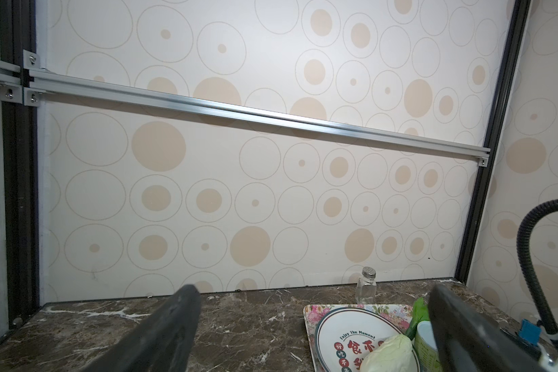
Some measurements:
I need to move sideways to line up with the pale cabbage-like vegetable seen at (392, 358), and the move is 5.4 inches right.
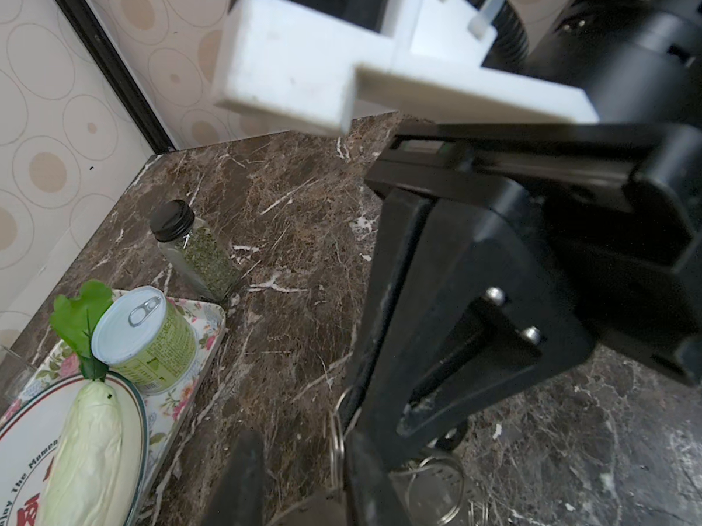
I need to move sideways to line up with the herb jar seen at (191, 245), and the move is 4.2 inches left.
